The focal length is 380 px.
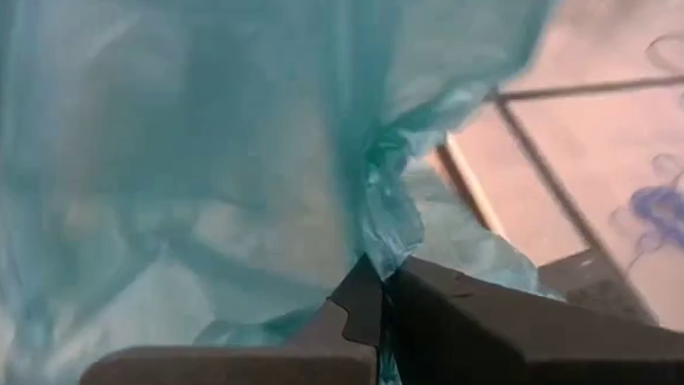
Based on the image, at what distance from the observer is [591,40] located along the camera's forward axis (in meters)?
2.452

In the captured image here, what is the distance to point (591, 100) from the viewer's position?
2086 mm

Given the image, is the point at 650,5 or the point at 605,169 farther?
the point at 650,5

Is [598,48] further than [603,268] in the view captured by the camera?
Yes

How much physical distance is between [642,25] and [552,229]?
81.87 inches

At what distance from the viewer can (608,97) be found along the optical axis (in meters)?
2.113

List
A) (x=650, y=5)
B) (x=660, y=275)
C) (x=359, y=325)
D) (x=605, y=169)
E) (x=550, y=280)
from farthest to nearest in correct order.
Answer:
(x=650, y=5) → (x=605, y=169) → (x=660, y=275) → (x=550, y=280) → (x=359, y=325)

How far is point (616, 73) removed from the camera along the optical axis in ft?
7.408

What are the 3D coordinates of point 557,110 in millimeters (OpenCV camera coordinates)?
(1148, -437, 2006)

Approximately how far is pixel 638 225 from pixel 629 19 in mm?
1875

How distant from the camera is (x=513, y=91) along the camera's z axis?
81.45 inches

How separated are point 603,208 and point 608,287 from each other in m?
1.051

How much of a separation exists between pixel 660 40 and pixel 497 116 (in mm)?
1585

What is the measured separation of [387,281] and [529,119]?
2123 mm

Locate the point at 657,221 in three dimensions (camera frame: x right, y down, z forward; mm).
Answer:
(1373, 127, 1619)

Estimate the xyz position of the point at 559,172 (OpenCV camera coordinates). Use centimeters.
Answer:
(100.8, -9.2, 173.9)

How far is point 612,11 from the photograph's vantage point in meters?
2.697

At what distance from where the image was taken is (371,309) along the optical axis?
0.070 metres

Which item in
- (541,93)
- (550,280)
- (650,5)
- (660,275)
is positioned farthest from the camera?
(650,5)

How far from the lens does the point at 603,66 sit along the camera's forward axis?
229.6 centimetres

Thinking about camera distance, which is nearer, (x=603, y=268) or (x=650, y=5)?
(x=603, y=268)

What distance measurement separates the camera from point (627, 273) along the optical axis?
145.9cm

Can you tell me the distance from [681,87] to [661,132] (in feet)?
1.723
